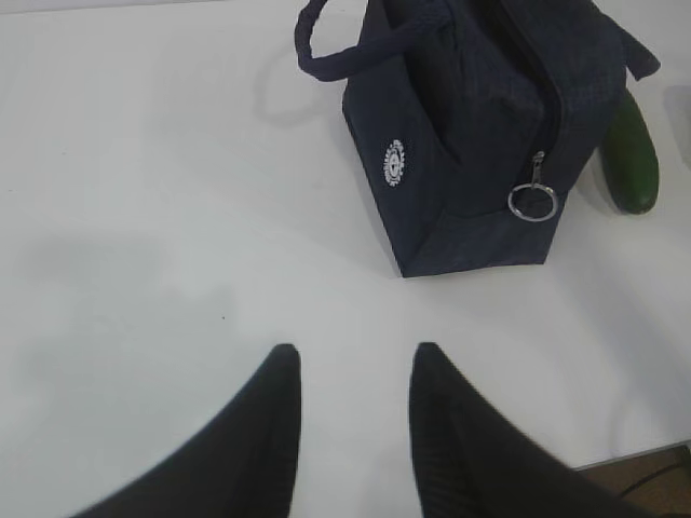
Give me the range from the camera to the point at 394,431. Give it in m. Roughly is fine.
0.33 meters
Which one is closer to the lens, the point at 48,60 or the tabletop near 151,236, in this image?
the tabletop near 151,236
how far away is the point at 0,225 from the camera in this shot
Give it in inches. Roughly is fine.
16 inches
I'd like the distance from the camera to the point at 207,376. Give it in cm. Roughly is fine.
35 centimeters
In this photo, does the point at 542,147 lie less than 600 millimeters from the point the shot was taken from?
yes
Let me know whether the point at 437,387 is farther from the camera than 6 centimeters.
yes
